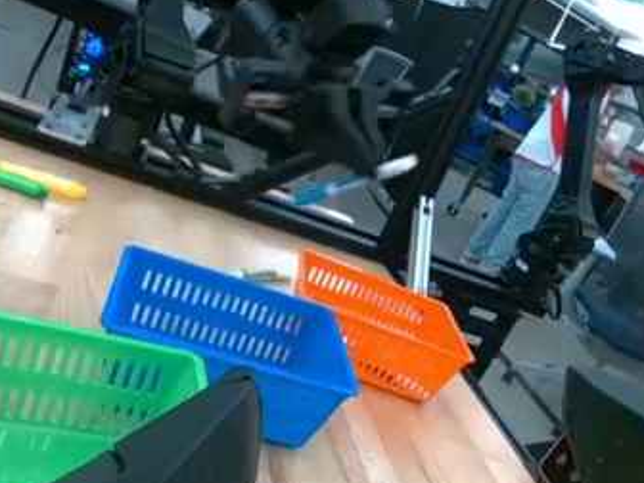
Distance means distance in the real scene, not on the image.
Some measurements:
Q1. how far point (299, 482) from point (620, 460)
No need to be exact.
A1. 0.30 m

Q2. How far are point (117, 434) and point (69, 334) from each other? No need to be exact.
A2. 0.06 m

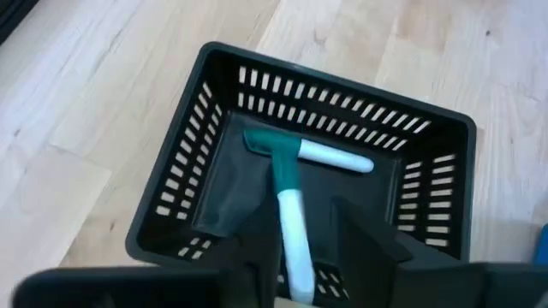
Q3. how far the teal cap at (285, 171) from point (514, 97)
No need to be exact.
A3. 0.21 m

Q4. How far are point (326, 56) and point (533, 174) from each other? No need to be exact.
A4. 0.19 m

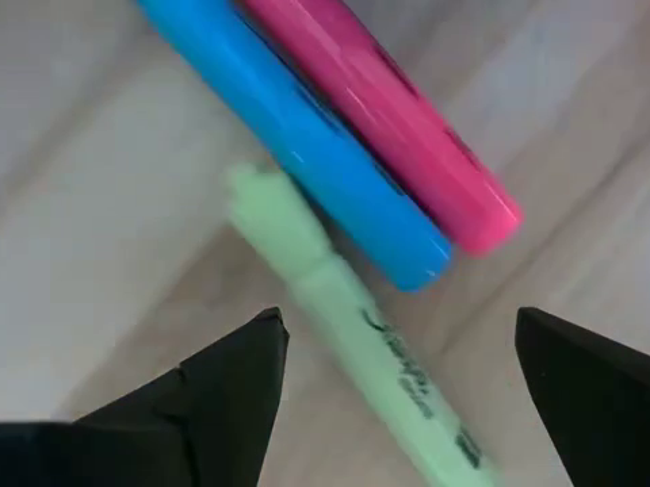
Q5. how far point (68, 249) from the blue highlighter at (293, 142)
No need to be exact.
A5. 0.07 m

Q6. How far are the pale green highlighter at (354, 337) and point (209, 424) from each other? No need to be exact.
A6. 0.05 m

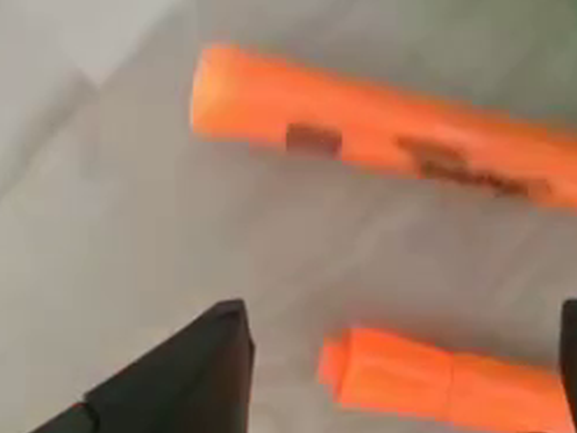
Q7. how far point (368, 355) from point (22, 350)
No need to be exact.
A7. 0.08 m

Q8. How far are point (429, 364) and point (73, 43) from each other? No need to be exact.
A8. 0.11 m

